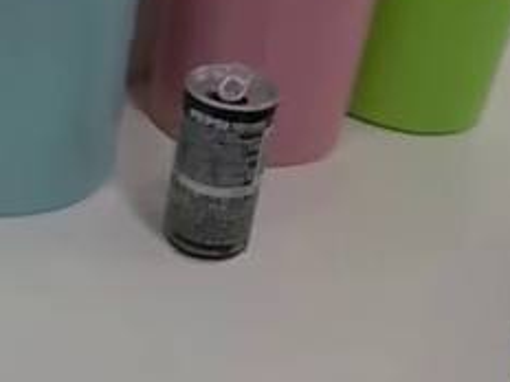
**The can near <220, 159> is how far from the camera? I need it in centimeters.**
About 46.8cm from the camera.

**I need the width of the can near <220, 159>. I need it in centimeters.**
About 4.9cm, judging by the image.

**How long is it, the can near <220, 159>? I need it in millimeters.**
I'd guess 113mm.

